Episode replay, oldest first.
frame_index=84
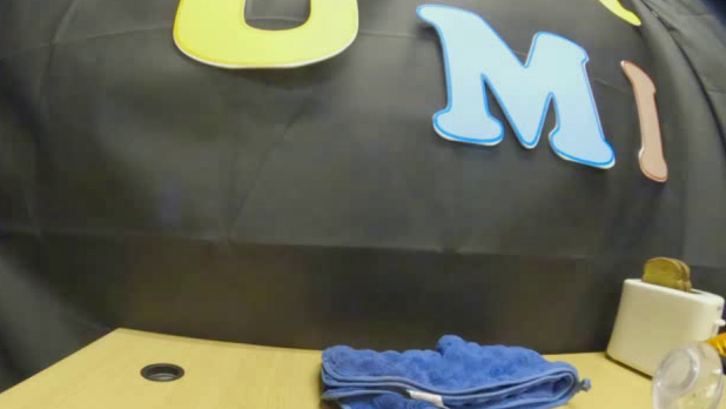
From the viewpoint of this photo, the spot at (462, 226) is fifty-eight centimetres away.
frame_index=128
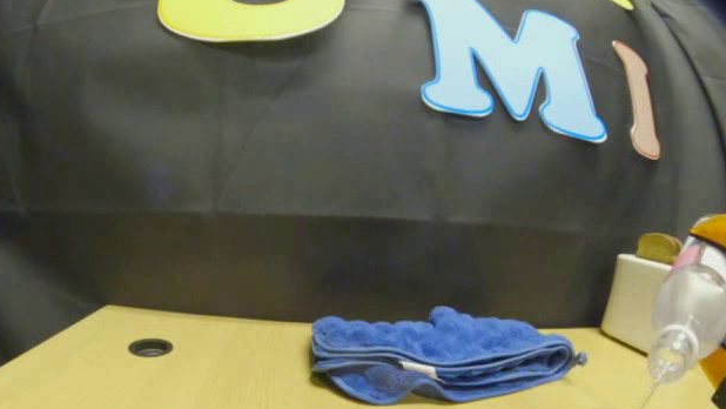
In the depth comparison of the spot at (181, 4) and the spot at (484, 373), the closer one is the spot at (484, 373).
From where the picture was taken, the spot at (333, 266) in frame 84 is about fifty-five centimetres away.
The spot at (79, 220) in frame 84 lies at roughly forty-eight centimetres from the camera.
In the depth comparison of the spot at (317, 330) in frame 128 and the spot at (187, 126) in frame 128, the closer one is the spot at (317, 330) in frame 128.
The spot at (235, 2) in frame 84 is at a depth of fifty-five centimetres.
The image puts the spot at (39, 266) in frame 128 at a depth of forty-six centimetres.
